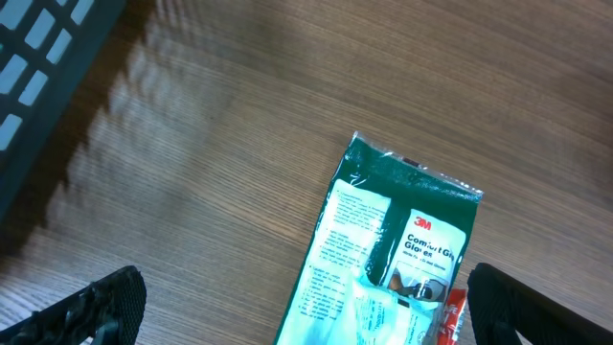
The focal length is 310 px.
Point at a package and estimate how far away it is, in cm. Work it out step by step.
Position in the image: (395, 225)
Opposite edges: (313, 236), (451, 285)
Size in pixels = √((451 - 313)² + (285 - 236)²) = 146 px
Actual size ≈ 12.6 cm
Distance = focal length × actual size / size in pixels = 310 × 12.6 / 146 = 26.8 cm
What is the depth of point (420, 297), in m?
0.261
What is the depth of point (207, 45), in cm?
30.0
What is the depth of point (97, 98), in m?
0.281
